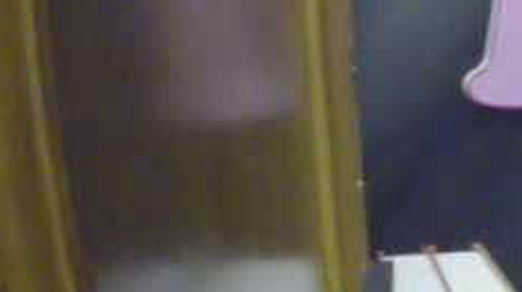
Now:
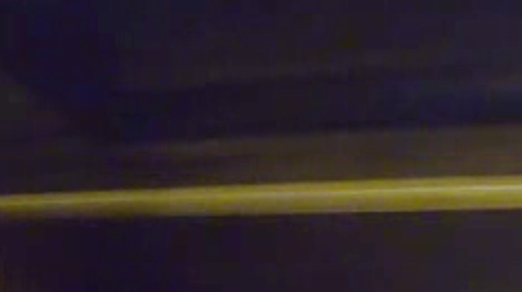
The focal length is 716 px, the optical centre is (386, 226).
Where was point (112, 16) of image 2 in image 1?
out of view
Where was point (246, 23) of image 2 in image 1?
out of view
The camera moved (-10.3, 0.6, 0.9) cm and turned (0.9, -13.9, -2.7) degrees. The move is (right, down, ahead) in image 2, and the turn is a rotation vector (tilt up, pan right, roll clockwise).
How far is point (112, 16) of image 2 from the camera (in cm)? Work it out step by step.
In image 1: out of view, so can't triangulate
Estimated depth ≈ 64.8 cm
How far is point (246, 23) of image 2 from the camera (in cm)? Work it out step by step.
In image 1: out of view, so can't triangulate
Estimated depth ≈ 63.5 cm
